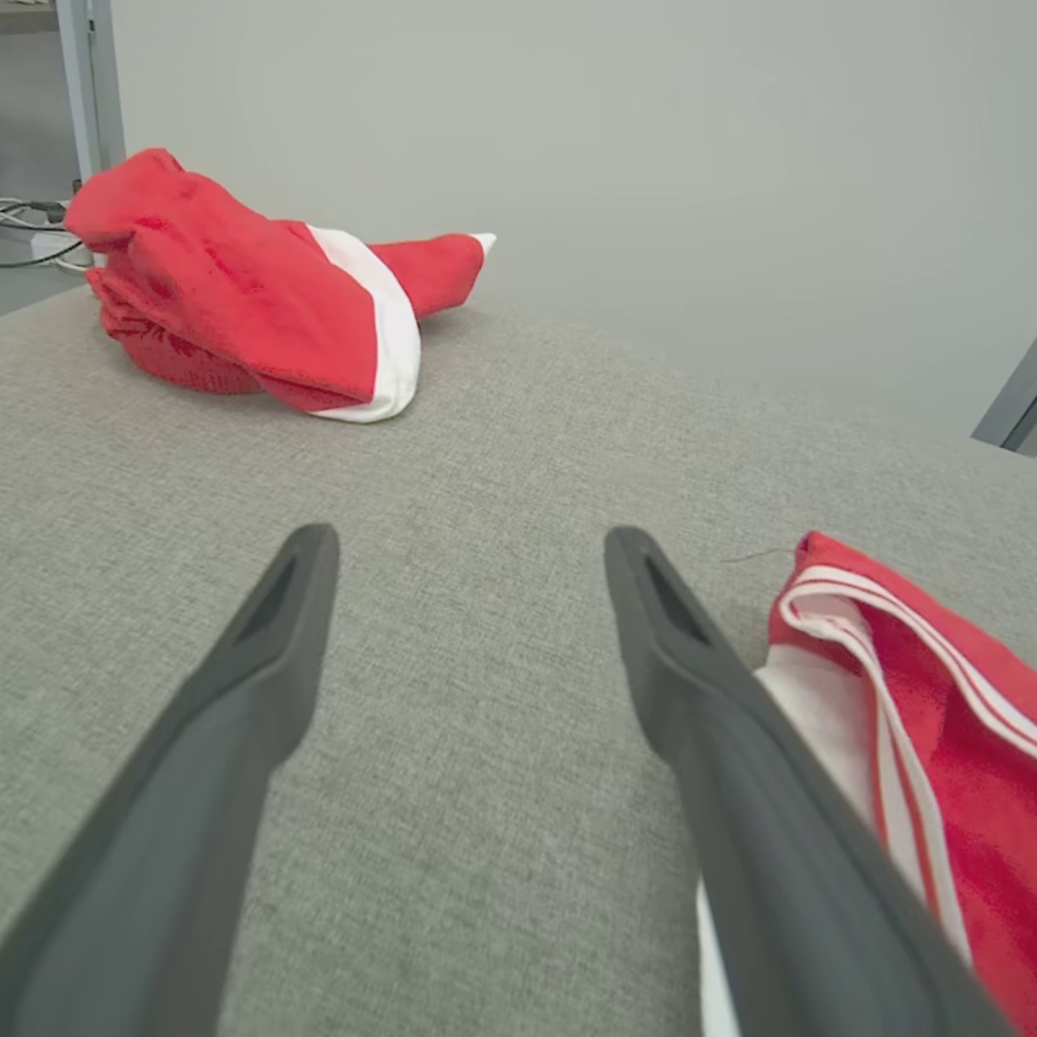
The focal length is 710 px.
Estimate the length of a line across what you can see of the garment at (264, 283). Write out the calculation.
Real size ~ 7.7 cm
Endpoints: (237, 392), (281, 221)
Size in pixels = sqrt((281 - 237)**2 + (392 - 221)**2) = 177 px
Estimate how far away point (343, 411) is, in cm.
28.8
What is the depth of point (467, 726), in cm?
18.9
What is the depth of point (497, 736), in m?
0.188
